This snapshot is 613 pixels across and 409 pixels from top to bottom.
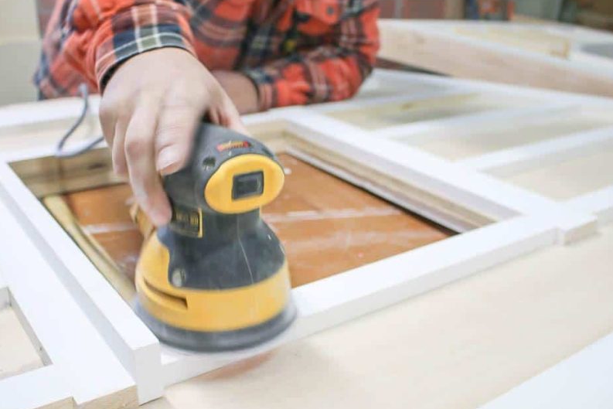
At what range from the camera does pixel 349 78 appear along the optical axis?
4.27 ft

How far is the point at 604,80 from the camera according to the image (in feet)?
4.64

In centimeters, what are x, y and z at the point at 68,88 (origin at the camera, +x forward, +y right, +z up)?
(132, -50, 24)

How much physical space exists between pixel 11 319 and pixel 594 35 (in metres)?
2.04

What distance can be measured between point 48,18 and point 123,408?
2.08 metres

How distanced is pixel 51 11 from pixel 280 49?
117 cm

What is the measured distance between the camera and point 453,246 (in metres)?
0.66

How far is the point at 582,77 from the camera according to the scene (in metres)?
1.45

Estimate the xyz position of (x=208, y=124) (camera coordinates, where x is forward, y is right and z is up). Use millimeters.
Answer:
(518, -81, 65)

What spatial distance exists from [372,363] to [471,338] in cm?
10

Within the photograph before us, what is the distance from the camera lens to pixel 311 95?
1.24 m

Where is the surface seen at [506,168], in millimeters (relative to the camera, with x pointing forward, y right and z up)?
(930, 292, 52)

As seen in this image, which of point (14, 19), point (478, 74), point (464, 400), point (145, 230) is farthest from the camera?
point (14, 19)

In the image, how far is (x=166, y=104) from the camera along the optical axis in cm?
53

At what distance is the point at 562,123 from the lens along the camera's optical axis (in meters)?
1.23

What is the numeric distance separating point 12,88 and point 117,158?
5.89 feet

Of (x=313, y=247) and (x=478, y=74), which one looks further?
(x=478, y=74)

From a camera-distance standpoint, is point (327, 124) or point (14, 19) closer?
point (327, 124)

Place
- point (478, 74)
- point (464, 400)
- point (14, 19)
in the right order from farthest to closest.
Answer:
point (14, 19)
point (478, 74)
point (464, 400)

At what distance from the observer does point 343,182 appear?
956mm

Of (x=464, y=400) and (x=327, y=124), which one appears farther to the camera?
(x=327, y=124)

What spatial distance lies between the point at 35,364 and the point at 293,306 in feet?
0.68

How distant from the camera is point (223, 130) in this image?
1.65 feet
